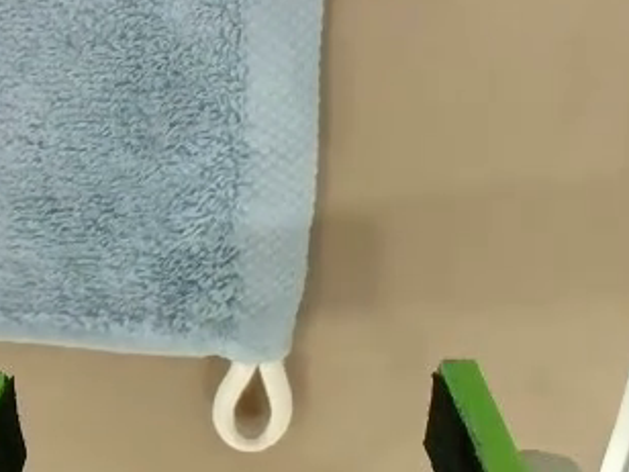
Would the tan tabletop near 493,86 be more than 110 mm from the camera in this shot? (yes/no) yes
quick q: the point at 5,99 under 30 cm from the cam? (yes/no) yes
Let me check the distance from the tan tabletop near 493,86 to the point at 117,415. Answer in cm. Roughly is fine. 13 cm or so.
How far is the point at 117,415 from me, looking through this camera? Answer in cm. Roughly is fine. Roughly 20 cm.
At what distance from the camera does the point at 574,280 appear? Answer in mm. 197 mm or so.
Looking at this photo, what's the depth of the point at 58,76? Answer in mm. Somewhere near 161 mm.
